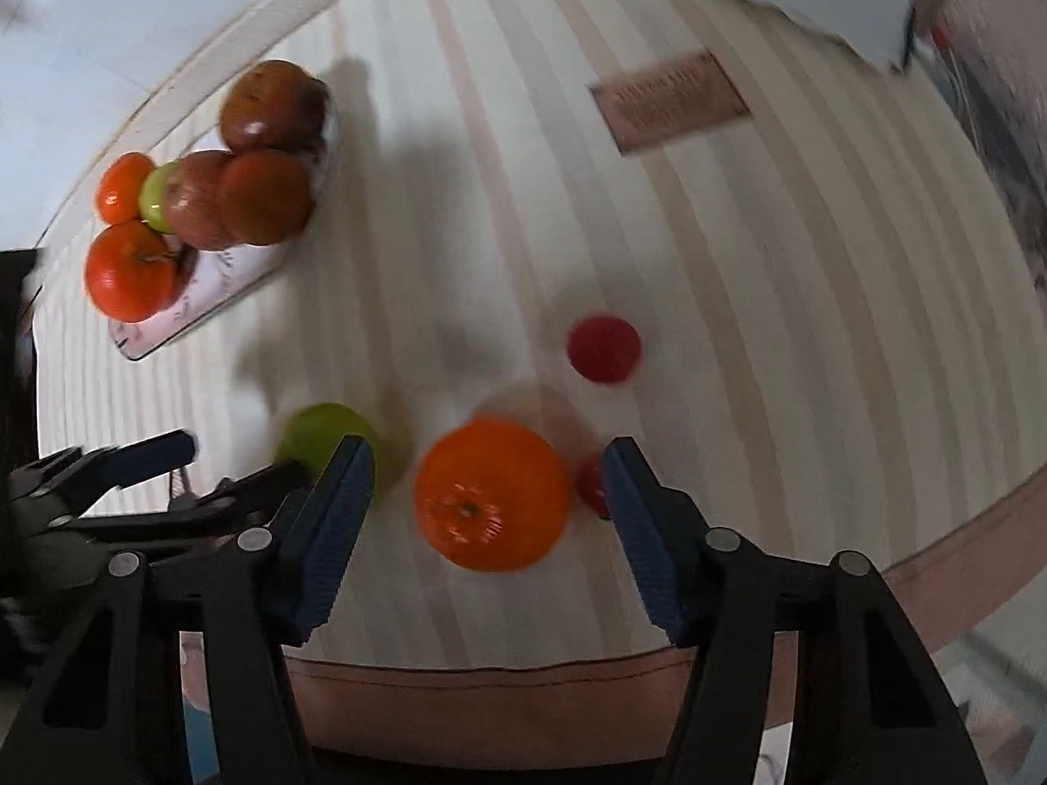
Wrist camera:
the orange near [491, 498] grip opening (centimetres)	6
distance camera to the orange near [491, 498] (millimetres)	163
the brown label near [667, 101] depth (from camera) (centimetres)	21
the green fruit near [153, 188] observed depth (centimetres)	27
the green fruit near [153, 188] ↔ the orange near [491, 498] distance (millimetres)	302
